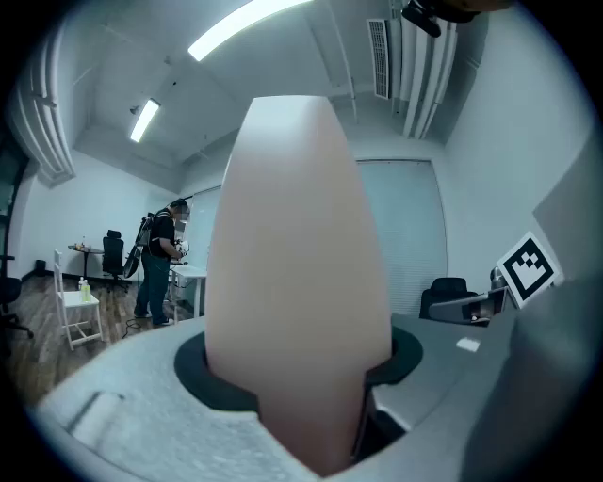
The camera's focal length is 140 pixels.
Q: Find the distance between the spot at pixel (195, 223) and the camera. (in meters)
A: The depth is 2.603 meters.
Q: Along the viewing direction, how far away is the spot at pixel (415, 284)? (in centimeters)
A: Roughly 117.6 centimeters.
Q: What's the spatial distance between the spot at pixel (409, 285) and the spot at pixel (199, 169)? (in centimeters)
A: My estimate is 475.3 centimeters.
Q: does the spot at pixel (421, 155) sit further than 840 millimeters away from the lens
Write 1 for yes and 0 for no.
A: 1
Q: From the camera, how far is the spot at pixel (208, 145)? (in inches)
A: 107.4 inches.
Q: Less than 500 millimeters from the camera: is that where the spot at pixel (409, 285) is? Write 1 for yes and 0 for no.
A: 0
